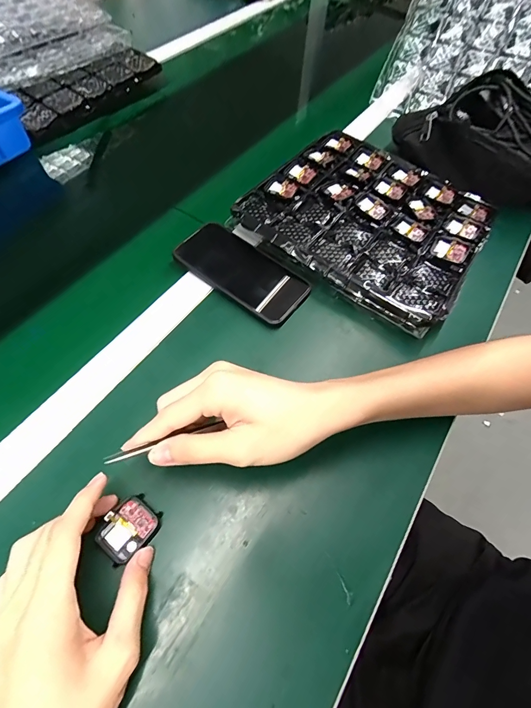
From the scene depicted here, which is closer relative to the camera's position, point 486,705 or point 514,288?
point 486,705

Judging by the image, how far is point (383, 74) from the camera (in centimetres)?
65.6

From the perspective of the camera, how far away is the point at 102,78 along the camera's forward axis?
0.61m

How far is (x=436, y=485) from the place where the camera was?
1.26 m

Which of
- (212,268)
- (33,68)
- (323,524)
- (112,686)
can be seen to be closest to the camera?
(112,686)

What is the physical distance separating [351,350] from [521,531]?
1174 millimetres

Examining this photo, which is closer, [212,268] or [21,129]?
[212,268]

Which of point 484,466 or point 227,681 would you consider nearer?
point 227,681

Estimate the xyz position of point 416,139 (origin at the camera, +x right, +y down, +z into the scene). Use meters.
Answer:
(0.227, -0.323, 0.537)

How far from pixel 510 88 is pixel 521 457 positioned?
3.523 ft

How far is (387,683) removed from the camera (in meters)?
0.41

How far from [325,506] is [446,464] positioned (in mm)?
1144

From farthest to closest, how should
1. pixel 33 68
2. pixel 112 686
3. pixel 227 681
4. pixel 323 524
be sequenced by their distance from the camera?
pixel 33 68, pixel 323 524, pixel 227 681, pixel 112 686

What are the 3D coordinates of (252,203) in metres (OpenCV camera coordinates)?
(-0.017, -0.200, 0.474)

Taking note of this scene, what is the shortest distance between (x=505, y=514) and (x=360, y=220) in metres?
1.19

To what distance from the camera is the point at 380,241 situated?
0.46 metres

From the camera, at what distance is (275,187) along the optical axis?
1.589 ft

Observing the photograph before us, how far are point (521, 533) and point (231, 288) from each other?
1.29 metres

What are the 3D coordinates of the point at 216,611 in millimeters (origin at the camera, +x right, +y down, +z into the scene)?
(-37, 195, 271)

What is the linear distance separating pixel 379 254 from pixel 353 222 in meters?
0.06

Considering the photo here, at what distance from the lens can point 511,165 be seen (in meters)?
0.46

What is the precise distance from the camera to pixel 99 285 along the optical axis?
1.973 feet

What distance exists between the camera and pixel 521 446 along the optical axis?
113.1cm
